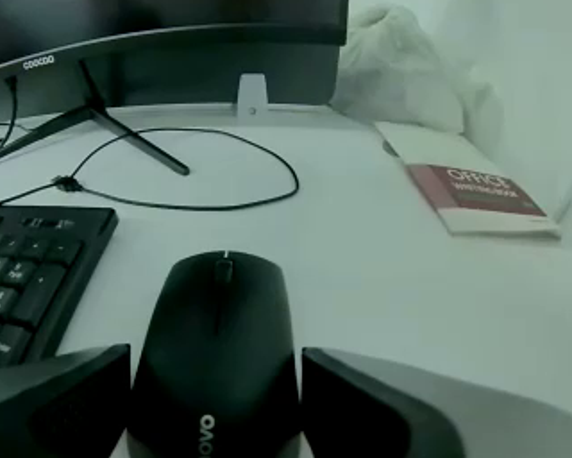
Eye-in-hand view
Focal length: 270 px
**Question:** Identify whichever of the spot at (354,306) and the spot at (260,22) lies farther from the camera.
**Answer:** The spot at (260,22).

**Question:** If you measured from the camera, would the spot at (181,97) or the spot at (186,163) be closer?
**Answer:** The spot at (186,163).

**Question:** camera to the spot at (385,188) distance pls
**Answer:** 23.2 cm.

**Question:** From where this photo was taken, how far away is the spot at (288,70)?
**Answer:** 31.7 cm.

**Question:** The spot at (288,70) from the spot at (385,188), distance?
**Answer:** 20.2 cm.

**Question:** Any idea how far the spot at (354,306) is from the spot at (186,163)?
**Answer:** 18.7 cm.

